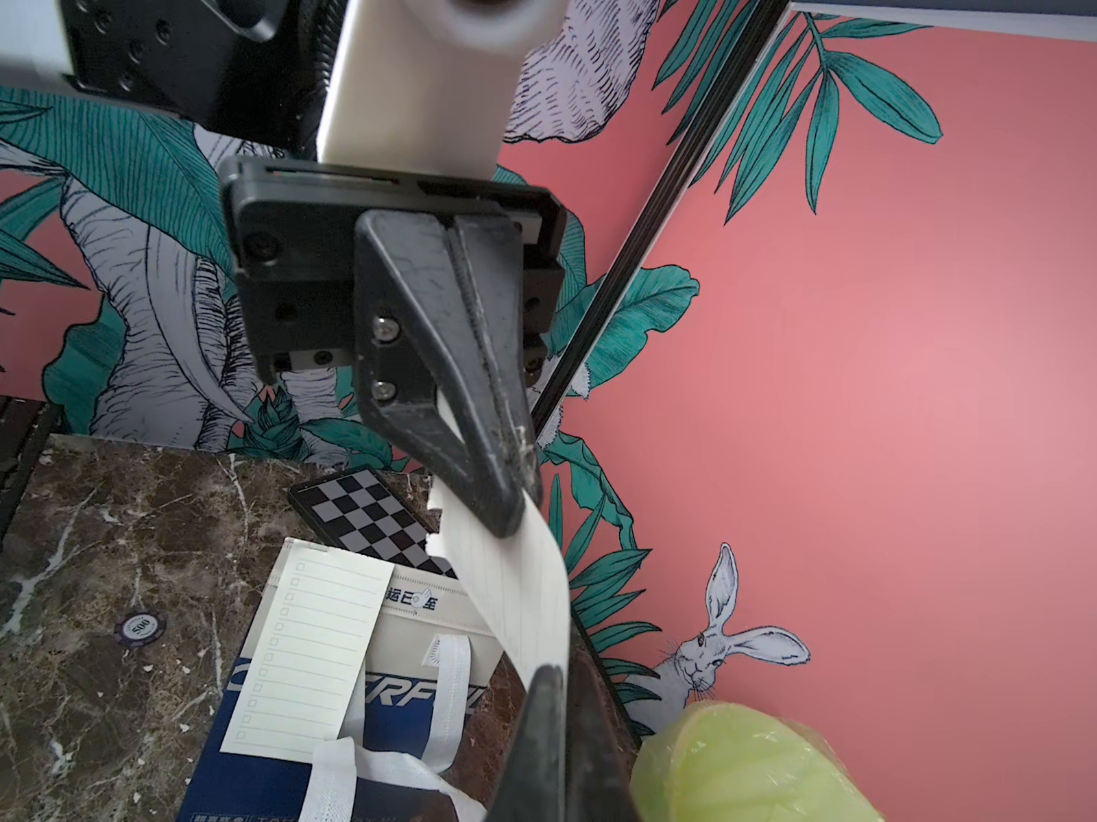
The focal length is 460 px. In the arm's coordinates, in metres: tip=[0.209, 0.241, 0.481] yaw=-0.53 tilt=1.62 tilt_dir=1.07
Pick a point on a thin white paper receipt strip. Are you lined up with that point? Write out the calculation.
Thin white paper receipt strip: at (308, 660)
Where the gripper would land if lowered straight down: below the picture
Offset right in the picture ≈ -0.049 m
Offset up in the picture ≈ 0.169 m
Picture right, in the arm's axes = (cos(yaw), sin(yaw)) = (cos(-0.53), sin(-0.53)) = (0.863, -0.506)
Picture up, in the arm's axes = (-sin(yaw), cos(yaw)) = (0.506, 0.863)
Move = offset right × picture right + offset up × picture up = -0.049 × (0.863, -0.506) + 0.169 × (0.506, 0.863) = (0.043, 0.171) m
New position = tip + move = (0.209, 0.241) + (0.043, 0.171) = (0.252, 0.412) m
Distance to move = √(0.043² + 0.171²) = 0.176 m
Lined up (within 0.02 m)? 0.176 ≥ 0.02, so no
